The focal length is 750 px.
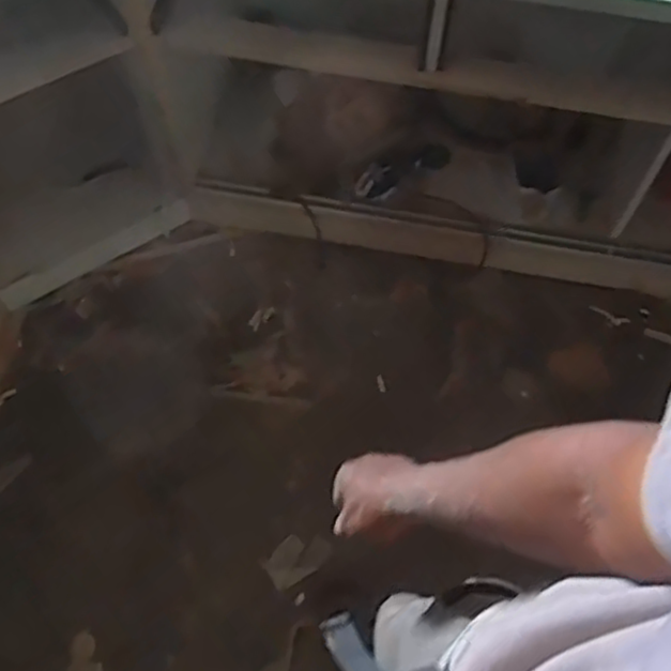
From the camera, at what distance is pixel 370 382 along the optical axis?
1.584 m

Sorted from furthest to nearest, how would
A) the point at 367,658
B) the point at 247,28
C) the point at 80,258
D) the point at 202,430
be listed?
the point at 80,258 > the point at 202,430 > the point at 247,28 > the point at 367,658

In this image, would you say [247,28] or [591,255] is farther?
[591,255]

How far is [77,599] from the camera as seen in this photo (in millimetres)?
1443

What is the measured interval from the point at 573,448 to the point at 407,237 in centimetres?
125.4

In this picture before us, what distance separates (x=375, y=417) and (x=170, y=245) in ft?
1.948

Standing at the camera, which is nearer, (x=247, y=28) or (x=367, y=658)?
(x=367, y=658)

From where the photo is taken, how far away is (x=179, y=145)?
1513 mm

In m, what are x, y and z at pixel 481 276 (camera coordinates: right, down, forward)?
(0.328, -0.135, 1.665)

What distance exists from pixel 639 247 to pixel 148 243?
1083 mm

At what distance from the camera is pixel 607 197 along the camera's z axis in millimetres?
1656

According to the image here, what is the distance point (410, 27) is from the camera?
120.0 cm

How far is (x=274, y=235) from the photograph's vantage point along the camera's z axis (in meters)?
1.701

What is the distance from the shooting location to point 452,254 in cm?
166.1

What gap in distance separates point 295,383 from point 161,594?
0.477 meters

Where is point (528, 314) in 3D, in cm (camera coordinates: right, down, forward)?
(43.6, -5.1, 167.3)

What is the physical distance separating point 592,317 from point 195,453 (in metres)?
0.901

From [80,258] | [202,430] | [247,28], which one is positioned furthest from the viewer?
[80,258]

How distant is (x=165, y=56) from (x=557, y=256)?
90.4 cm

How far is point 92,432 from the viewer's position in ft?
5.224

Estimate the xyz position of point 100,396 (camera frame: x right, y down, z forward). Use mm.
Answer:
(-489, 122, 1615)

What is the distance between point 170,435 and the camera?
1.546 meters

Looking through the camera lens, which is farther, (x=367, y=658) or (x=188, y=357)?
(x=188, y=357)
